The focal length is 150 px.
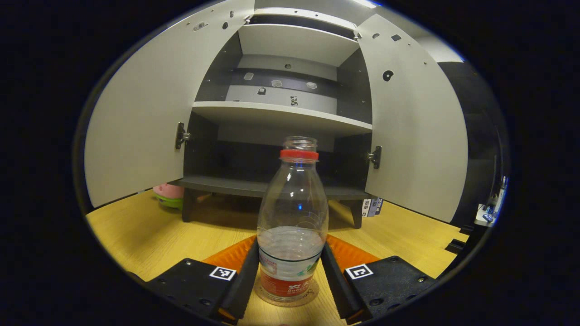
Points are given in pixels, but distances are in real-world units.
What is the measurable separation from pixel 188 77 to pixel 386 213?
82.4 cm

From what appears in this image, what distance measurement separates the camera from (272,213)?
101 millimetres

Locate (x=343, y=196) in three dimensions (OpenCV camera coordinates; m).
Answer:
(0.128, 0.084, 0.318)

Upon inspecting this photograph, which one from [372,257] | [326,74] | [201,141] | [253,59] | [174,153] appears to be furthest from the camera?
[326,74]

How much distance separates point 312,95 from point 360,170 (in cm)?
43.3

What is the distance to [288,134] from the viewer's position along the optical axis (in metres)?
0.551

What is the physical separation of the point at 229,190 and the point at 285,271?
0.233 m

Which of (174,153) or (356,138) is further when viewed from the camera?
(356,138)

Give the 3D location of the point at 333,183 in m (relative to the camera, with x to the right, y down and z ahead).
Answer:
(0.140, 0.064, 0.439)

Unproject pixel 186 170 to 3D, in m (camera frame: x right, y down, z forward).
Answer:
(-0.249, 0.014, 0.289)

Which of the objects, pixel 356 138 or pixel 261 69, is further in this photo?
pixel 261 69

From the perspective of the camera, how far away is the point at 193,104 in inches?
10.20

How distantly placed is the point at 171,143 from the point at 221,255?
0.822 feet

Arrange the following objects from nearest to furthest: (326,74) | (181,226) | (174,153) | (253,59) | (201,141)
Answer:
1. (174,153)
2. (181,226)
3. (201,141)
4. (253,59)
5. (326,74)

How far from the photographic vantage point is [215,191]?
0.913 ft

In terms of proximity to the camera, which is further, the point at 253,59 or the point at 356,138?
the point at 253,59

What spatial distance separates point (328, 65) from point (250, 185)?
742 millimetres

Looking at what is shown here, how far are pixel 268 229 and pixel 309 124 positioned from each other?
14.34 inches

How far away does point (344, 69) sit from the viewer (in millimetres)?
502

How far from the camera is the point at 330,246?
10.9 centimetres

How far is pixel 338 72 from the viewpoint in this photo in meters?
0.557

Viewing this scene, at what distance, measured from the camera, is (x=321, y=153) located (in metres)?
0.578

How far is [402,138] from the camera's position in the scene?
24.1 centimetres
